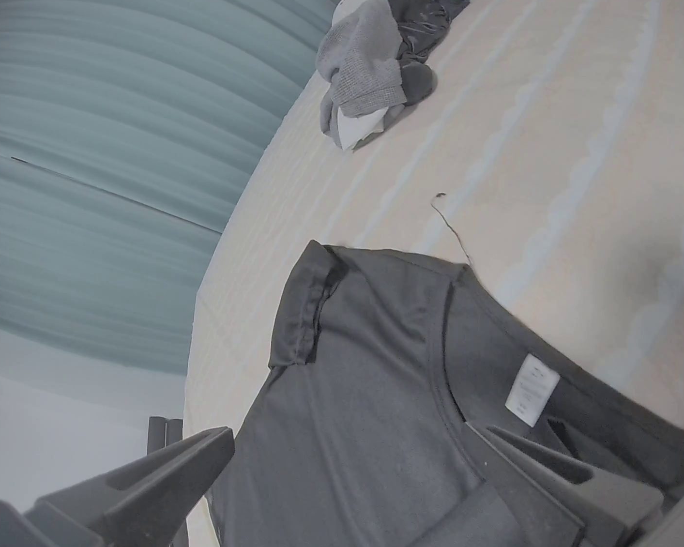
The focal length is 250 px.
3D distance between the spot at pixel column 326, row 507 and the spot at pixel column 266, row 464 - 126 mm
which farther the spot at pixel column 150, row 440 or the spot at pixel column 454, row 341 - The spot at pixel column 150, row 440
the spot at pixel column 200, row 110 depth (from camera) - 1114 mm
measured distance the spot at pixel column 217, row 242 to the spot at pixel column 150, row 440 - 1798 mm
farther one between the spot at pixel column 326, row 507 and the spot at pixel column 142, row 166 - The spot at pixel column 142, row 166
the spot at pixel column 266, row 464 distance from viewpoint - 250 mm
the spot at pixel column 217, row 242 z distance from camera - 1535 mm
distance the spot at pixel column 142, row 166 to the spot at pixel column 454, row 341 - 1692 mm
